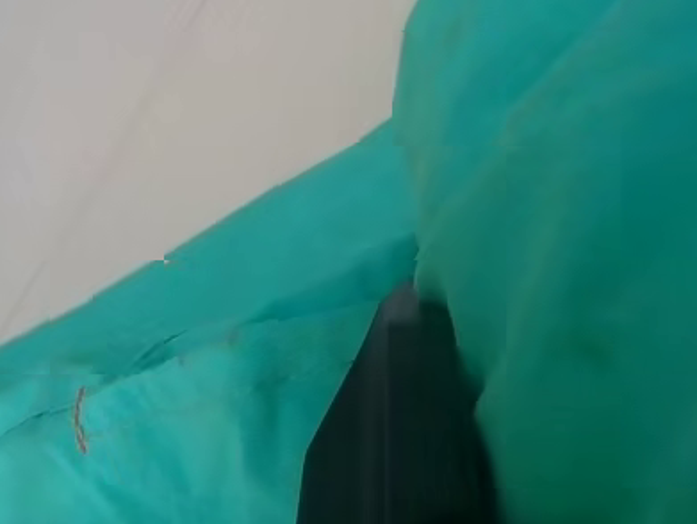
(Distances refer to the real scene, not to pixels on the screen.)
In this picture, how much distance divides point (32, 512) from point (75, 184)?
5.58 inches

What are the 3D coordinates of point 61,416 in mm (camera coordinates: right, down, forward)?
(-59, 32, 149)

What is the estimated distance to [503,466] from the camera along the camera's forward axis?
0.214 feet

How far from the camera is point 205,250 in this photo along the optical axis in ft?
0.646

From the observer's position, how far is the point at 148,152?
255 millimetres

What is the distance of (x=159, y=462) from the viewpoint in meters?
0.127

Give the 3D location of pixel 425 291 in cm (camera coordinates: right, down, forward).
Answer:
(0.9, 0.3, 7.8)

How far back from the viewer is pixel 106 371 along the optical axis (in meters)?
0.150

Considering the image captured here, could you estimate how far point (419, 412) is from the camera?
64 mm

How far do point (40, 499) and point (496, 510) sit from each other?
112 mm

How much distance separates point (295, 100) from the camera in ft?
0.809

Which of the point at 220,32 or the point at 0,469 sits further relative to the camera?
the point at 220,32

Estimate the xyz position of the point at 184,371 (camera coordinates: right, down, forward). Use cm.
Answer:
(-2.9, 2.0, 13.1)

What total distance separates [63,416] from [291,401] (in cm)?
6.1

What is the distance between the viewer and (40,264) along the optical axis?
0.795ft

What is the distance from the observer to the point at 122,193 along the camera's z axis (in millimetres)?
249

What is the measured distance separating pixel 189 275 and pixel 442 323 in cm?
11.7

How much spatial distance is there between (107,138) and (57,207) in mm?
32

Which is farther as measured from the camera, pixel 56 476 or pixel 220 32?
pixel 220 32

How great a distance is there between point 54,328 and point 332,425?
0.524ft
